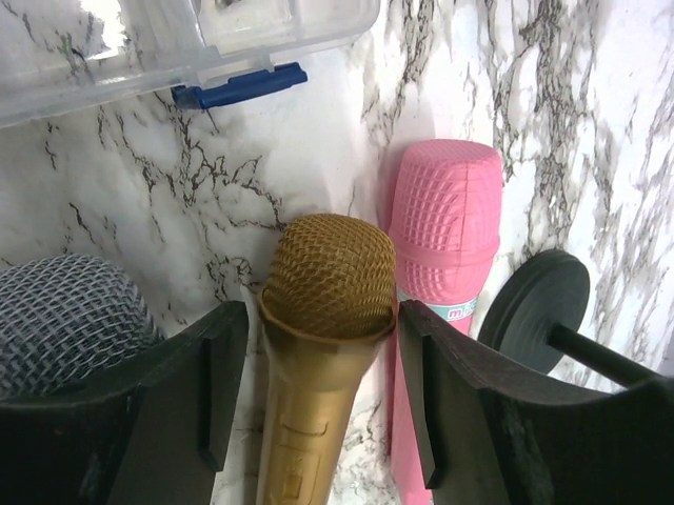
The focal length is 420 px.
(1) Suppose a gust pushed the silver microphone at (76, 318) leftward in the camera's view. Would that bring it nearer to the gold microphone at (326, 299) side to side?
Solution: No
(2) Tapping the gold microphone at (326, 299) on its right side as the camera sees it: will that move the gold microphone at (326, 299) away from the pink microphone at (445, 218)?
Solution: Yes
(3) When handing tools across in bottom-to-top image order, which of the silver microphone at (76, 318) or the pink microphone at (445, 218) passes over first?
Solution: The silver microphone
(4) Towing the pink microphone at (445, 218) and the silver microphone at (76, 318) away from the lens together, is the silver microphone at (76, 318) the trailing one?
Solution: Yes
(5) Towing the pink microphone at (445, 218) and the silver microphone at (76, 318) away from the lens together, is the pink microphone at (445, 218) the trailing one?
Solution: No
(6) If a tag for the gripper must sit beside it facing away from the pink microphone at (445, 218), should it go on the gripper's right or left side?
Solution: Left
